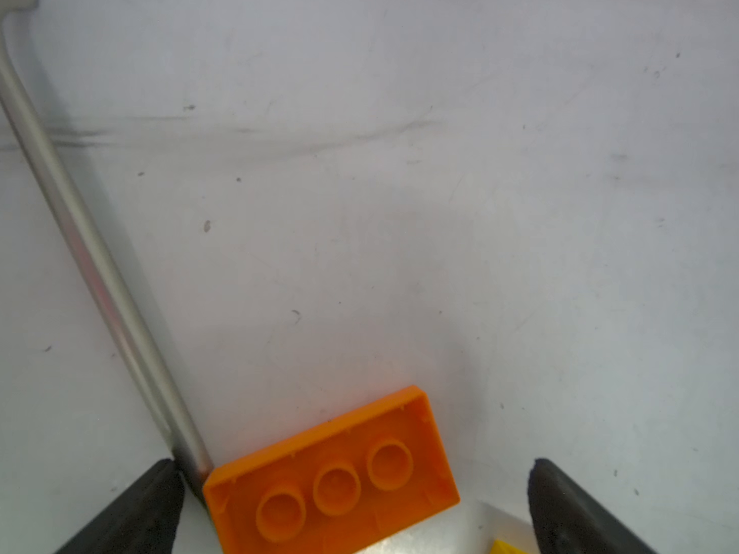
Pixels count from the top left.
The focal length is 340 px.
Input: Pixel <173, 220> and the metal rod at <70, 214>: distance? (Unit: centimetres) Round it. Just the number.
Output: 3
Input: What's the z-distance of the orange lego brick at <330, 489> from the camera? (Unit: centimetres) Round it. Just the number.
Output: 9
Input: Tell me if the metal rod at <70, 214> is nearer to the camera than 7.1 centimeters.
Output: No
